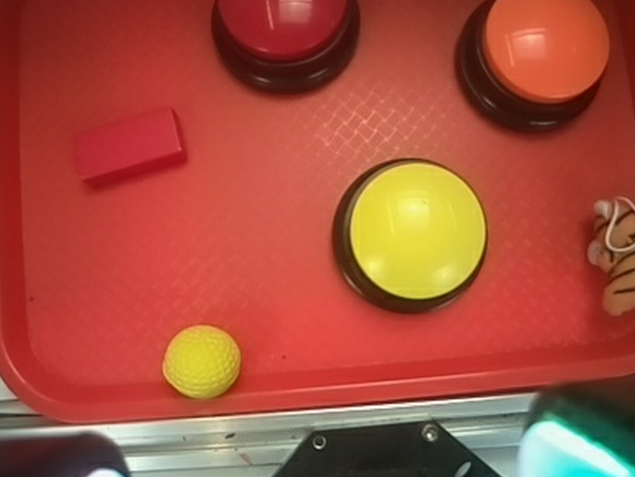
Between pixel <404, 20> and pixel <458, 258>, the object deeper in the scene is pixel <404, 20>.
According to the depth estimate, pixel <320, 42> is 281 mm from the camera.
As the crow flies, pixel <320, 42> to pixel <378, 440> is 215 mm.
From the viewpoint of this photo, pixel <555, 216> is 290 mm away.
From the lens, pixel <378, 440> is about 266 mm away.
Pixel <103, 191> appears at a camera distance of 296 mm.
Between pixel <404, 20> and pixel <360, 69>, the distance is 40 mm.
